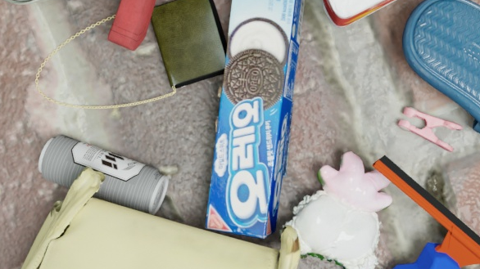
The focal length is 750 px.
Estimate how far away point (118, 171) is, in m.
0.653
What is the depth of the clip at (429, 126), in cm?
68.5
